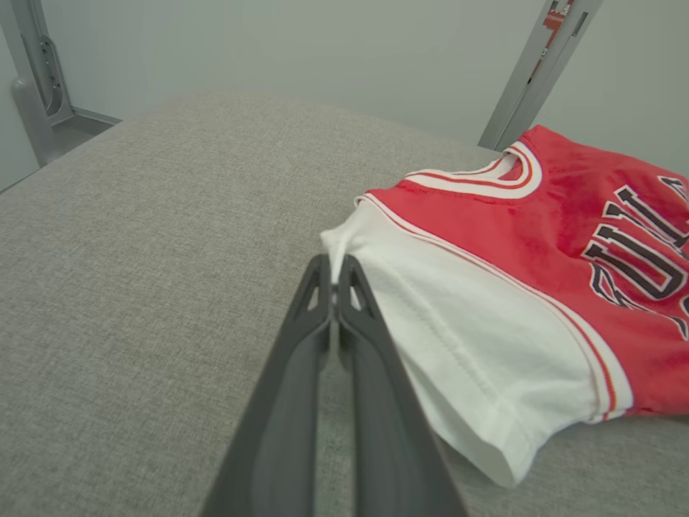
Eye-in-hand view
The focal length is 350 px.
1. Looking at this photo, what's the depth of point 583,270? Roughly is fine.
about 22 cm
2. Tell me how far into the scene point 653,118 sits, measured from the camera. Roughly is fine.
about 60 cm
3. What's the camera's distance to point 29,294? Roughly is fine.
about 16 cm
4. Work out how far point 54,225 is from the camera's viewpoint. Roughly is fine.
about 19 cm
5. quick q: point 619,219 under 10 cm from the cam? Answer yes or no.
no
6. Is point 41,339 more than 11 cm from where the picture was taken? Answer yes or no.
yes
